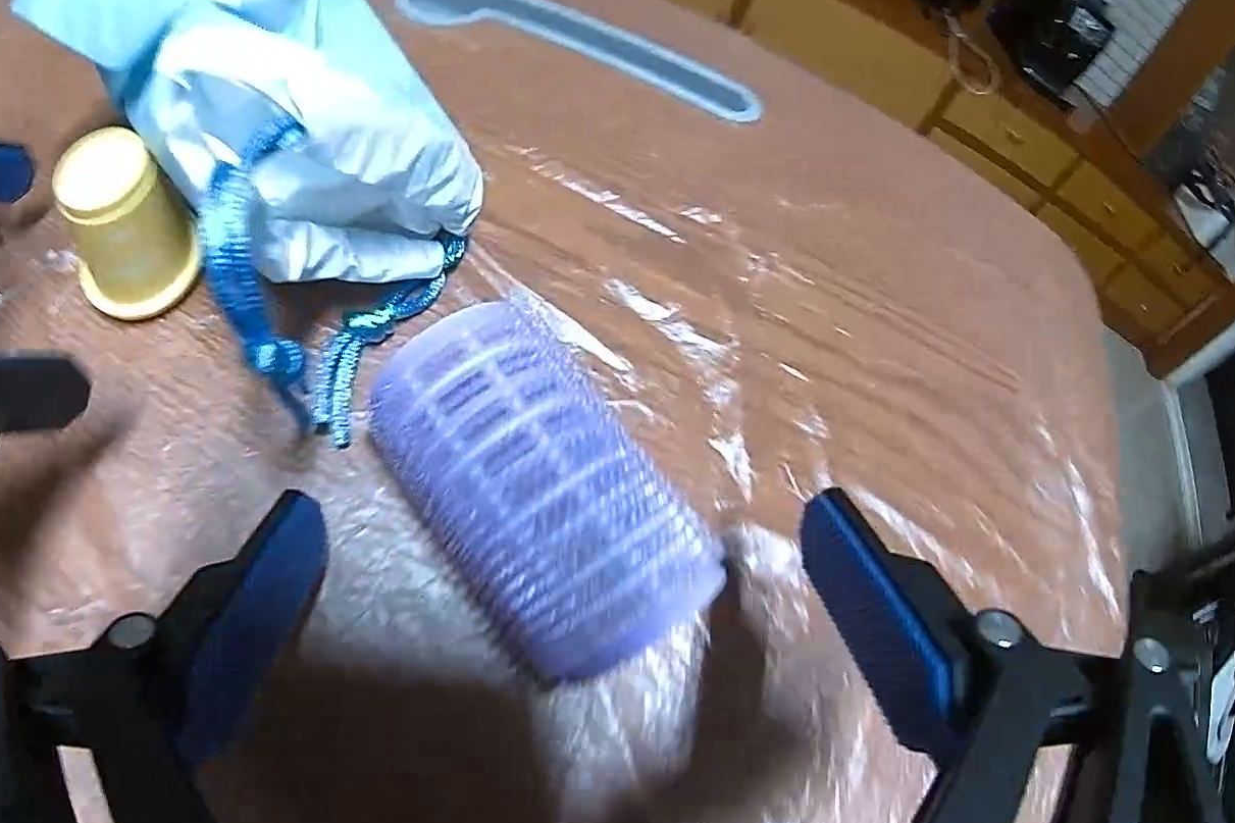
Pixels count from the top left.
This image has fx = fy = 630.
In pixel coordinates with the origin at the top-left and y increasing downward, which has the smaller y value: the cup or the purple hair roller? The cup.
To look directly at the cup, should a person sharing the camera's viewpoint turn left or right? Left.
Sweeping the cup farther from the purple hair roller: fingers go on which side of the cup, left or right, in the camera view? Right.
